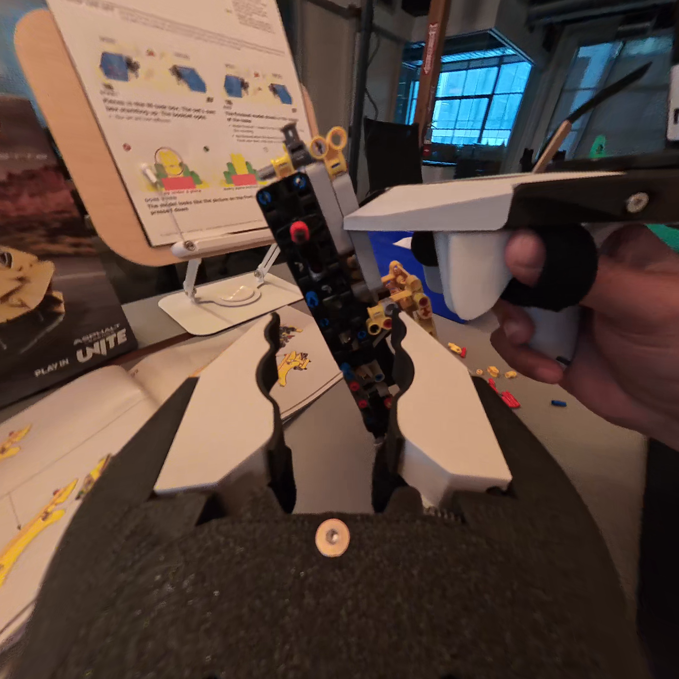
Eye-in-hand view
Depth of pixel [623, 10] from the viewer?
a. 200.7 cm b. 398.6 cm
Answer: b
Estimate, in the real 3D scene, the distance from pixel [14, 645] to the red-tipped axle located at [298, 231].
a. 59.8 cm b. 275.8 cm c. 128.4 cm d. 27.8 cm
Answer: d
i need the depth for the red-tipped axle located at [298, 231]
a. 2.7 cm b. 5.8 cm c. 12.4 cm d. 1.3 cm
Answer: c
Answer this for the image: the black panel located at [312, 279] closer to the camera than pixel [196, 373]?
a. Yes b. No
Answer: a
Any idea how far the black panel located at [312, 279] is from pixel [91, 200]?
a. 30.9 cm b. 17.8 cm
Answer: a
Between pixel [91, 200] and pixel [280, 9], which is at greater depth?
a. pixel [91, 200] b. pixel [280, 9]
Answer: b
